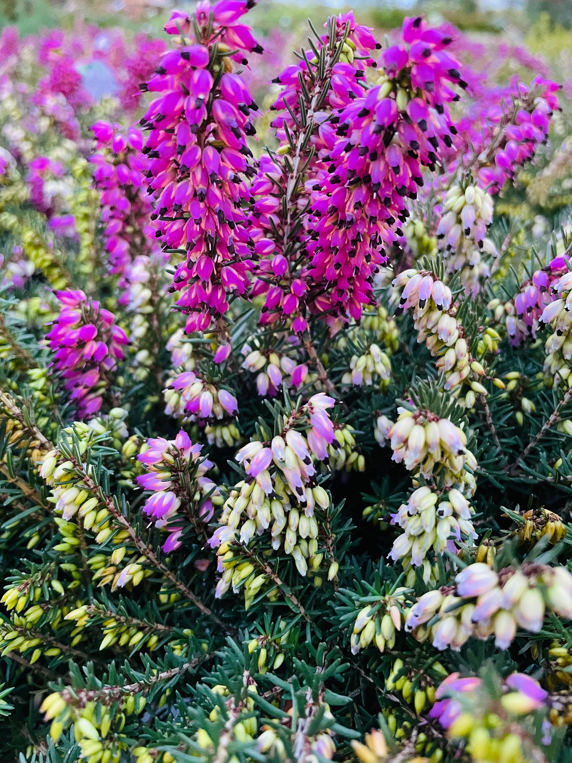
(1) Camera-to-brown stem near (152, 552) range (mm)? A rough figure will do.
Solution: Approx. 149 mm.
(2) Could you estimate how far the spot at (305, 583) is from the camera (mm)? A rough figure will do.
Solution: Approx. 146 mm.
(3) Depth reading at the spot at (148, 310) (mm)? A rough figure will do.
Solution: Approx. 192 mm.
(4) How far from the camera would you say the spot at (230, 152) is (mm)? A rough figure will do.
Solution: Approx. 131 mm.
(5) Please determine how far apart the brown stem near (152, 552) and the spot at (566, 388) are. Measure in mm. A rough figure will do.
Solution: Approx. 102 mm.
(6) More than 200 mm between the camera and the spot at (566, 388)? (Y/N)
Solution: N.
